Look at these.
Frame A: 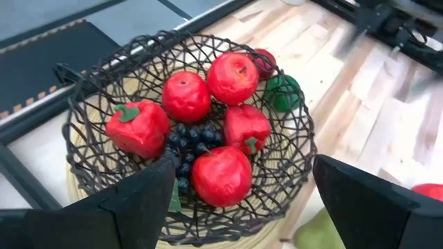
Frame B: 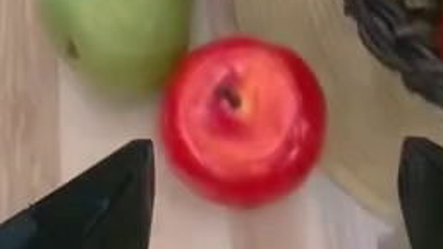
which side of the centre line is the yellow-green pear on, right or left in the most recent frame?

left

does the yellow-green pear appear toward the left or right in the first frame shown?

right

